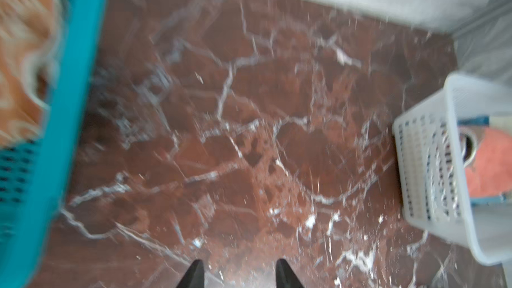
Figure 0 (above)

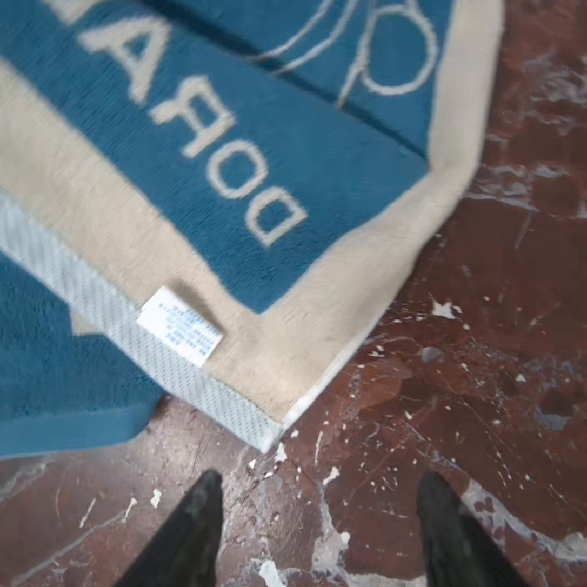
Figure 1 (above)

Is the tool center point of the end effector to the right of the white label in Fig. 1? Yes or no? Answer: yes
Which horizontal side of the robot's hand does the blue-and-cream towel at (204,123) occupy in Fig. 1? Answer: left
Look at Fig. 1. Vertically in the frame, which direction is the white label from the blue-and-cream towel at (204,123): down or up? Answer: down
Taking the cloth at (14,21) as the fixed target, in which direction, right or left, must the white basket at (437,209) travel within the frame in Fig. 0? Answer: left
